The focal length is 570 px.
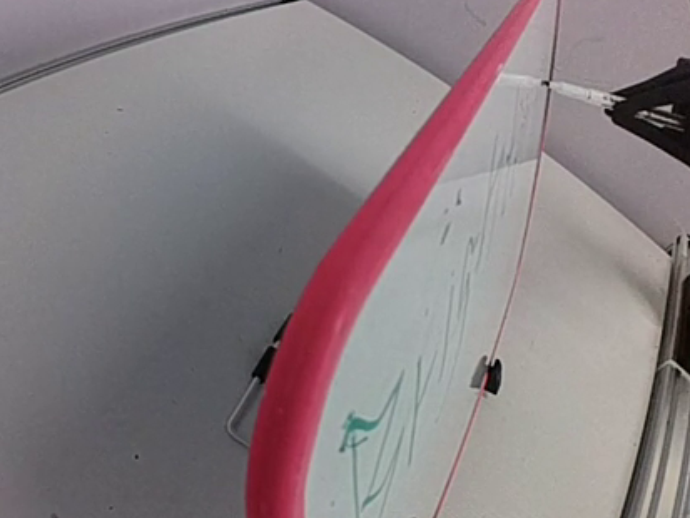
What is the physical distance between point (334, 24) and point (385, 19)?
95mm

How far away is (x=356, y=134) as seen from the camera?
0.632 meters

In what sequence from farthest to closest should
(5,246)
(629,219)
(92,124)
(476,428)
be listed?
(629,219)
(92,124)
(476,428)
(5,246)

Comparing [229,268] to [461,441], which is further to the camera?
[229,268]

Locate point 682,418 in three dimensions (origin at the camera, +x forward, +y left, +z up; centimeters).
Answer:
(50.8, -35.6, -15.8)

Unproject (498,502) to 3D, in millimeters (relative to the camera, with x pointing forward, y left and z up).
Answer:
(382, -116, -176)

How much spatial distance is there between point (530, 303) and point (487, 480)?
0.211m

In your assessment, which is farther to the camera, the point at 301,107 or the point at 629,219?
the point at 629,219

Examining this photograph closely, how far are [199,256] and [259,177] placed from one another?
12.0 cm

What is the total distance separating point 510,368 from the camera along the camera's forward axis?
47.6 cm

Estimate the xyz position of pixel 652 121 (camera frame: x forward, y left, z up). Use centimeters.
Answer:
(34.9, -21.3, 9.8)

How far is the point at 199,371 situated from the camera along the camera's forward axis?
0.368m

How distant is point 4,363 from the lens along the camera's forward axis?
316 mm

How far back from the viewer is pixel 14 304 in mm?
346

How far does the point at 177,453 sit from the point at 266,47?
547mm

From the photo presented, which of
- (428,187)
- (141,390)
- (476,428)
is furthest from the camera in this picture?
(476,428)

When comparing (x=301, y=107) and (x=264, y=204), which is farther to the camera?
(x=301, y=107)

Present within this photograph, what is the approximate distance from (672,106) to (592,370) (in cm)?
27.7

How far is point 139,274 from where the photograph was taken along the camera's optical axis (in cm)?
40.3

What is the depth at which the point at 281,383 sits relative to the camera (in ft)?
0.192

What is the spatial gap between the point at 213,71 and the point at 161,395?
0.413 meters

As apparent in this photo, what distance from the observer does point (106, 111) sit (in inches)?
20.24

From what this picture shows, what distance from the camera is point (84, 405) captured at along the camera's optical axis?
0.321 m
